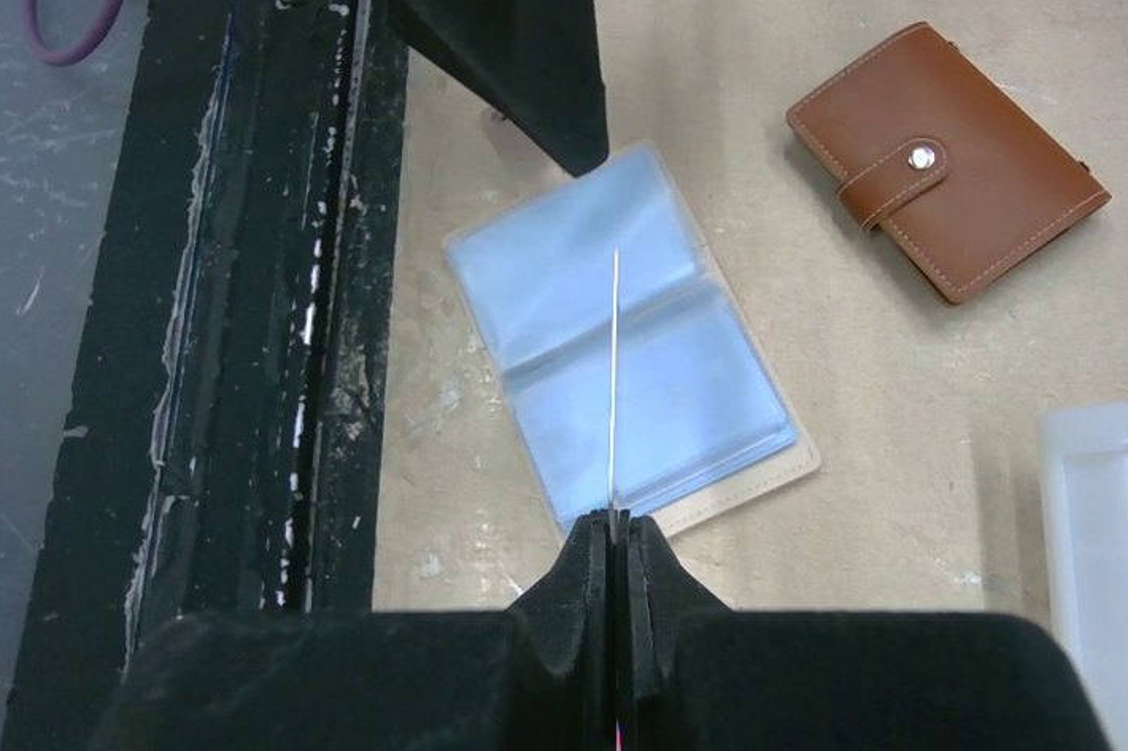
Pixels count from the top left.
**Question:** gripper aperture needed for the brown wallet at (x=955, y=175)?
**Answer:** about 10.4 cm

**Question:** What's the distance from my viewpoint to the brown wallet at (x=955, y=175)?
**Answer:** about 26.0 cm

